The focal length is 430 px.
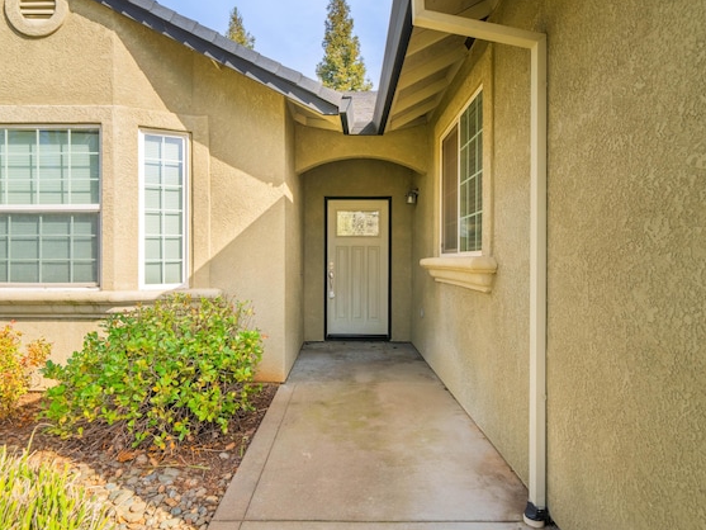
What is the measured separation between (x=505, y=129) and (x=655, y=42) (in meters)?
1.66

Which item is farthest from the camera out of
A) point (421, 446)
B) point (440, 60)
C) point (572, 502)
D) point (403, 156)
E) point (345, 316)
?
point (345, 316)

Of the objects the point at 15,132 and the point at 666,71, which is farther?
the point at 15,132

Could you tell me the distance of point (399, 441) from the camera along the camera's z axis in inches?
143

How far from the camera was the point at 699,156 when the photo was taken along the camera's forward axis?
4.77 ft

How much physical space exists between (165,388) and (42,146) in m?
3.40

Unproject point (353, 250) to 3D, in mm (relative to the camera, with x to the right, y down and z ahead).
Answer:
(7, -268, 7846)

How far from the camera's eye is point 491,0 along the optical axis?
11.7 ft

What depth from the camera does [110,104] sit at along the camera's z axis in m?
4.79

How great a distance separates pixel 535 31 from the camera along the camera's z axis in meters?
2.77

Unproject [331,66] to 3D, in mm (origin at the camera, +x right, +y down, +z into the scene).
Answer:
(-1171, -10957, 23522)

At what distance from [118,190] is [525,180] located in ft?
13.9

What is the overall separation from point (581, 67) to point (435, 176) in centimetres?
365

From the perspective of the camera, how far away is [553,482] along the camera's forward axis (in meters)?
2.52

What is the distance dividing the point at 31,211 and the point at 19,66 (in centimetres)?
160

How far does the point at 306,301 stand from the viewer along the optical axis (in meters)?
7.73

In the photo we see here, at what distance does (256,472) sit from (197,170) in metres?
3.46

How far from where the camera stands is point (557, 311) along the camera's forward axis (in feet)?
8.17

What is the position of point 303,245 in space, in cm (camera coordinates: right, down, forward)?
(-88, -35, 766)

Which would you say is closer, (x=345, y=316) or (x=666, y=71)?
(x=666, y=71)

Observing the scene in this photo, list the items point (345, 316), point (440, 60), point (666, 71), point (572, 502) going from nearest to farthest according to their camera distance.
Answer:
1. point (666, 71)
2. point (572, 502)
3. point (440, 60)
4. point (345, 316)

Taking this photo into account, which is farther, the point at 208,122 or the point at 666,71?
the point at 208,122

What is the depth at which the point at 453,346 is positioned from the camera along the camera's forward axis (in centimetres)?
483
